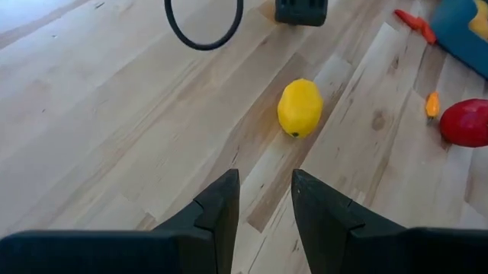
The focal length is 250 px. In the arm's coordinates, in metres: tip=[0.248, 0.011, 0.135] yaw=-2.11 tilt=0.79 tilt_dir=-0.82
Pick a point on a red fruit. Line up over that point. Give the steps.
Red fruit: pixel (465, 117)
Where the gripper would land: (215, 215)
Offset right in the picture ≈ 0.322 m
Offset up in the picture ≈ 0.131 m
Picture right, in the arm's axes = (cos(yaw), sin(yaw)) = (cos(-2.11), sin(-2.11)) = (-0.513, -0.858)
Picture up, in the arm's axes = (-sin(yaw), cos(yaw)) = (0.858, -0.513)
Move = offset right × picture right + offset up × picture up = 0.322 × (-0.513, -0.858) + 0.131 × (0.858, -0.513) = (-0.053, -0.343) m
Target = tip + move = (0.248, 0.011) + (-0.053, -0.343) = (0.195, -0.332) m
Distance to move = √((-0.053)² + (-0.343)²) = 0.347 m
Lined up before the move (within 0.02 m)? 0.347 ≥ 0.02, so no
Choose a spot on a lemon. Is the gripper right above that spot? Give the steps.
Lemon: pixel (300, 103)
Where the gripper would land: (215, 215)
Offset right in the picture ≈ 0.076 m
Offset up in the picture ≈ 0.109 m
Picture right, in the arm's axes = (cos(yaw), sin(yaw)) = (cos(-2.11), sin(-2.11)) = (-0.513, -0.858)
Picture up, in the arm's axes = (-sin(yaw), cos(yaw)) = (0.858, -0.513)
Move = offset right × picture right + offset up × picture up = 0.076 × (-0.513, -0.858) + 0.109 × (0.858, -0.513) = (0.055, -0.121) m
Target = tip + move = (0.248, 0.011) + (0.055, -0.121) = (0.303, -0.110) m
Distance to move = √(0.055² + (-0.121)²) = 0.133 m
Lined up (within 0.02 m)? 0.133 ≥ 0.02, so no
